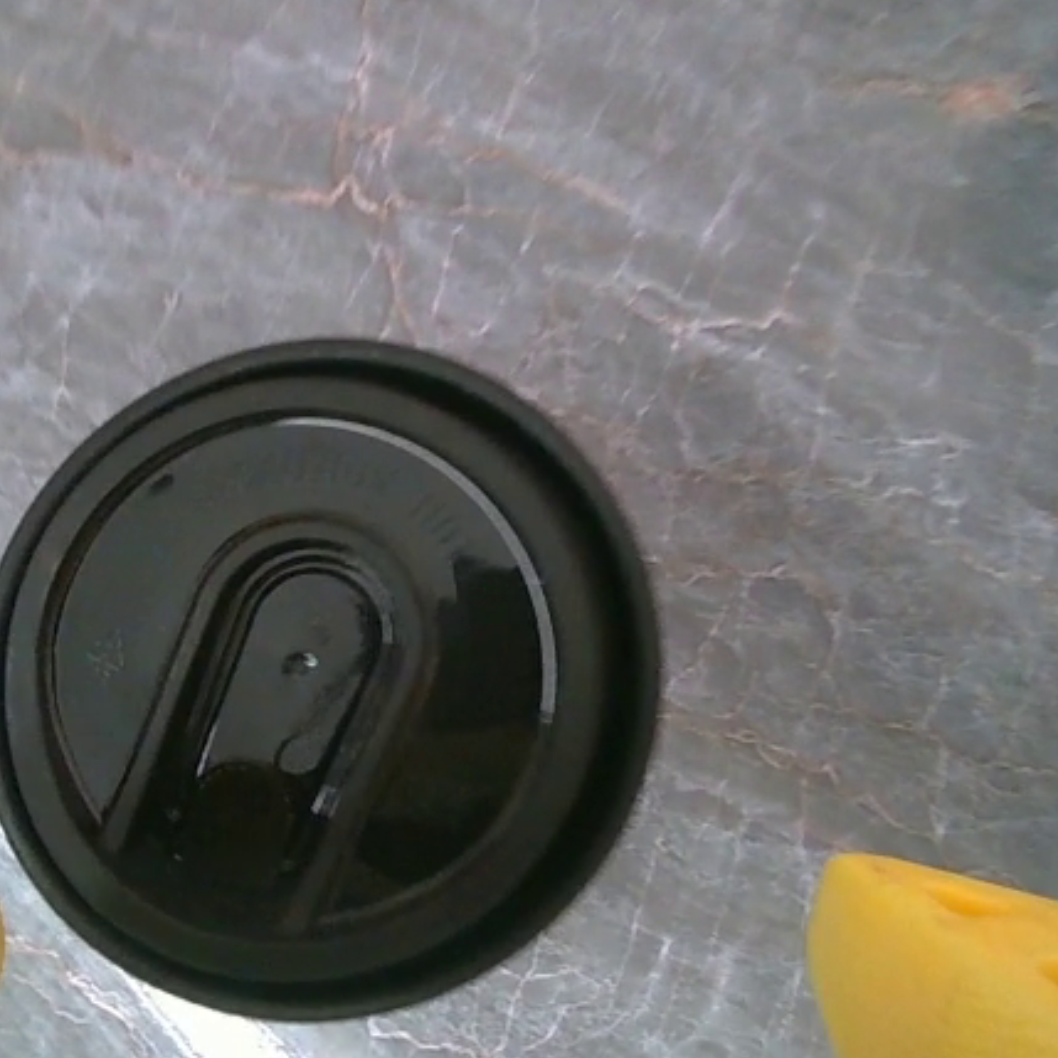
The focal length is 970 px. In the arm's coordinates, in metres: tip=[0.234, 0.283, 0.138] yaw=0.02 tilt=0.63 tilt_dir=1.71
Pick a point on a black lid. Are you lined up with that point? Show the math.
Black lid: pixel (228, 736)
Where the gripper would land if lowered straight down: (418, 861)
Error right in the image ≈ -0.025 m
Error up in the image ≈ 0.014 m
Image right, in the arm's axes = (cos(yaw), sin(yaw)) = (cos(0.02), sin(0.02)) = (1.000, 0.020)
Image up, in the arm's axes = (-sin(yaw), cos(yaw)) = (-0.020, 1.000)
Move = error right × image right + error up × image up = -0.025 × (1.000, 0.020) + 0.014 × (-0.020, 1.000) = (-0.025, 0.013) m
Target = tip + move = (0.234, 0.283) + (-0.025, 0.013) = (0.209, 0.296) m
Distance to move = √((-0.025)² + 0.013²) = 0.028 m
Lined up (within 0.02 m)? 0.028 ≥ 0.02, so no
